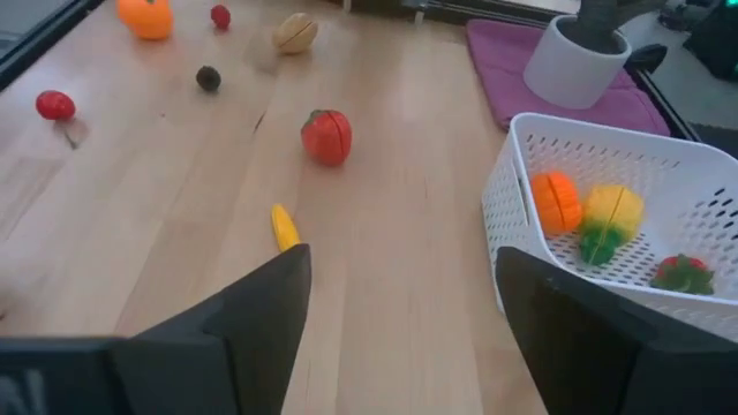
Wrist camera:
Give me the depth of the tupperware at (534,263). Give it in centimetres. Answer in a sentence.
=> Along the camera's viewing axis, the tupperware at (534,263) is 9.2 cm out.
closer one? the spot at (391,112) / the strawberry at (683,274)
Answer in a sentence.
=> Weighing the spot at (391,112) against the strawberry at (683,274) for camera distance, the nearer is the strawberry at (683,274).
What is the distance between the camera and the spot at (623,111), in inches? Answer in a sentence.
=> The spot at (623,111) is at a depth of 18.4 in.
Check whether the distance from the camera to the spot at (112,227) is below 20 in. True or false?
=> true
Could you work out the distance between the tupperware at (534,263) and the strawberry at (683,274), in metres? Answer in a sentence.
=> Going straight from the tupperware at (534,263) to the strawberry at (683,274) covers 0.300 m.
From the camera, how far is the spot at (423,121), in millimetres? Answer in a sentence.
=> The range from the camera to the spot at (423,121) is 412 mm.
